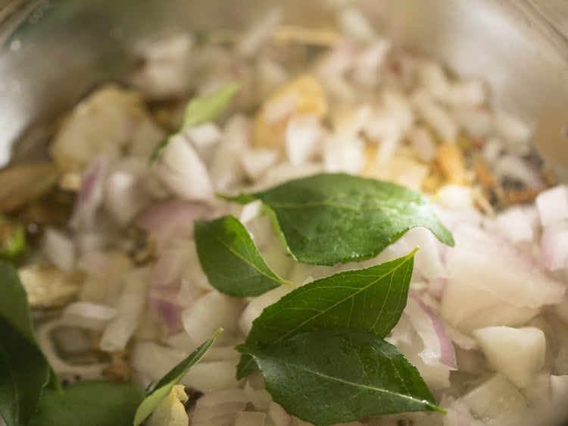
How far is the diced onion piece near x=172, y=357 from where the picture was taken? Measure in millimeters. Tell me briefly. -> 149 millimetres or so.
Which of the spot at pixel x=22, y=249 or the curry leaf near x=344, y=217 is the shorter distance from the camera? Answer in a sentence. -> The curry leaf near x=344, y=217 is nearer the lens.
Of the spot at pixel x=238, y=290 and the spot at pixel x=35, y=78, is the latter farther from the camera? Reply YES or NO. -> YES
